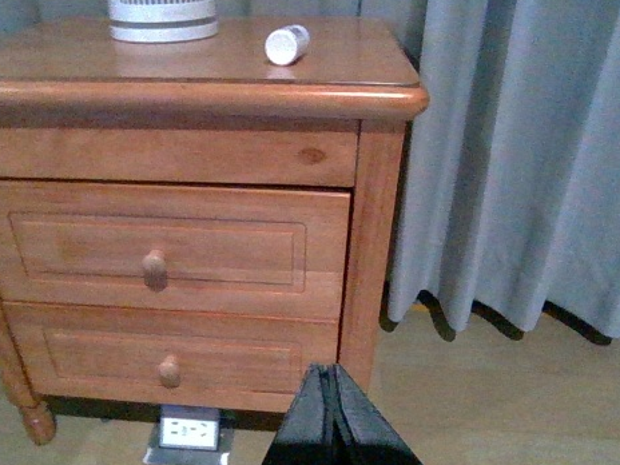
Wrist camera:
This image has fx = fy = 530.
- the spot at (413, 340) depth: 92.1 centimeters
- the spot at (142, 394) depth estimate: 63.2 centimeters
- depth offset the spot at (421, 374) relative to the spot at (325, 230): 34.7 centimeters
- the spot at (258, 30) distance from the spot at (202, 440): 53.7 centimeters
